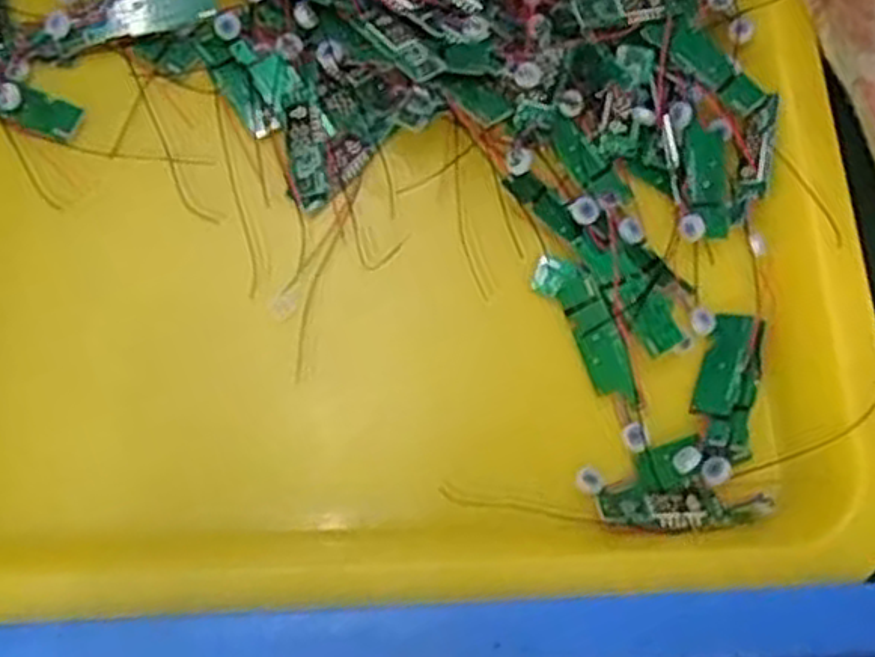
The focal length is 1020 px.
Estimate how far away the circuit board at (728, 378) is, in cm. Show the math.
Edges: (736, 313), (716, 456)
Real size: about 4.2 cm
Size in pixels = sqrt((736 - 716)^2 + (456 - 313)^2) = 144 px
Distance = focal length * real size / size in pixels = 1020 * 4.2 / 144 = 29.8 cm
